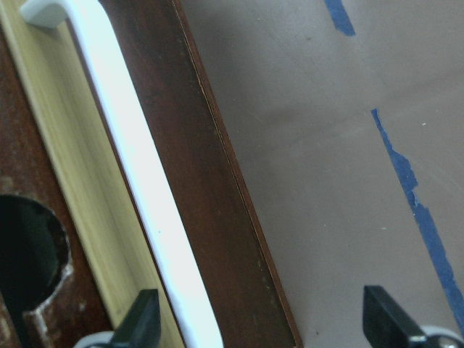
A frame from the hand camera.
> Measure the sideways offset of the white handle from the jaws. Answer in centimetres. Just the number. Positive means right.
-4.8
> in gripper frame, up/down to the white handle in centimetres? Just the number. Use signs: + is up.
7.9
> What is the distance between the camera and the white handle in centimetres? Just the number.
11.4
